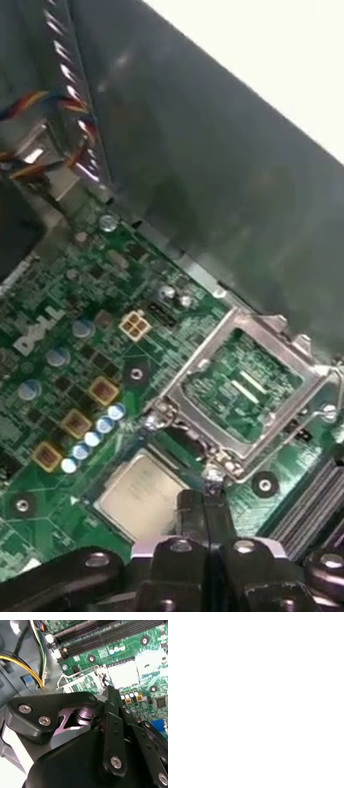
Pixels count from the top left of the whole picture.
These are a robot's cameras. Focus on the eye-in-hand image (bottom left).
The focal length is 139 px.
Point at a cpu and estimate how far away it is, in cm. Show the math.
Location: (122, 673)
Edges: (111, 678), (137, 671)
Size in pixels = √((137 − 111)² + (678 − 671)²) = 27 px
Physical size ≈ 3.9 cm
Depth = focal length × physical size ÷ size in pixels = 139 × 3.9 ÷ 27 = 20.1 cm
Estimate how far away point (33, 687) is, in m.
0.237
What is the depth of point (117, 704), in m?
0.125
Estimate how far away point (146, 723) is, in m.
0.122
